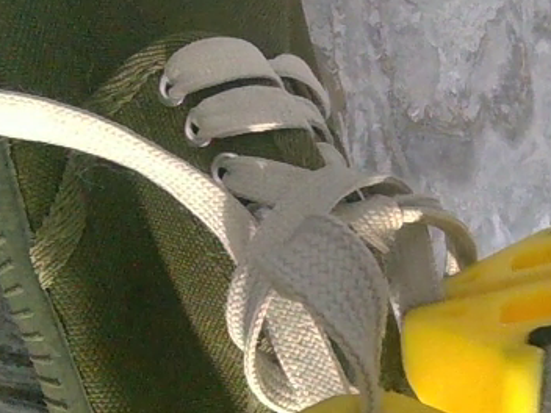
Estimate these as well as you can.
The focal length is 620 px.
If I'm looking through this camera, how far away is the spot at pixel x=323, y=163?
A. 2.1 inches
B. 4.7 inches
B.
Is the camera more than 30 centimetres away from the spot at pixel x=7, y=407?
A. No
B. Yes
A.
